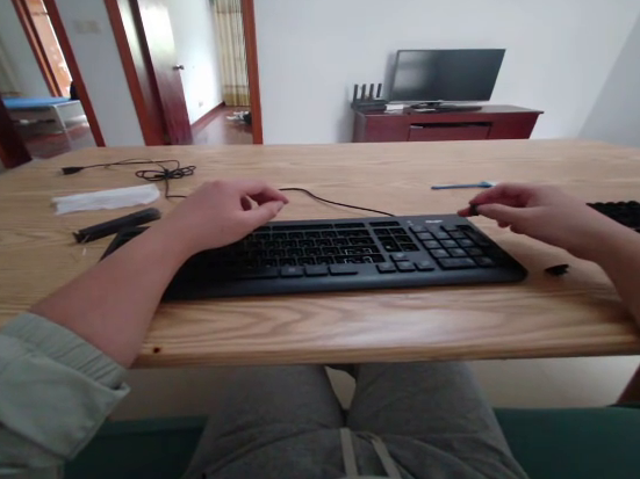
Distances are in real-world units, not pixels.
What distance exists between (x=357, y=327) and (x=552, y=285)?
20.1cm

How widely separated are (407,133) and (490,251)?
2.196 meters

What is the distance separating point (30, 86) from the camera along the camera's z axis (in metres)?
5.571

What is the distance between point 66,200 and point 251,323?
428 mm

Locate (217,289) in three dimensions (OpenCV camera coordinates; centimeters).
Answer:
(-9.7, 6.1, 33.5)

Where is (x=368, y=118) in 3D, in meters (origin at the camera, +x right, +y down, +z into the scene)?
(0.302, -1.024, 2.258)

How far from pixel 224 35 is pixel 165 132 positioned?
10.700ft

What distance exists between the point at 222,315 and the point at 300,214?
229 mm

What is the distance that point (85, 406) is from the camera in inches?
8.34

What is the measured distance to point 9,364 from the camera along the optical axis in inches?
7.65

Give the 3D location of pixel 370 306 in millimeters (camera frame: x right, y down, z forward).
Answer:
(43, 77, 331)

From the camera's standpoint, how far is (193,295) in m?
0.327

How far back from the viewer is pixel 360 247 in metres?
0.397

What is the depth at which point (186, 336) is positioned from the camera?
28.9cm

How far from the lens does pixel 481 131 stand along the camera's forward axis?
8.024ft

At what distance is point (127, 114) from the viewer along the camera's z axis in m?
2.401

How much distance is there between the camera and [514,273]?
14.74 inches
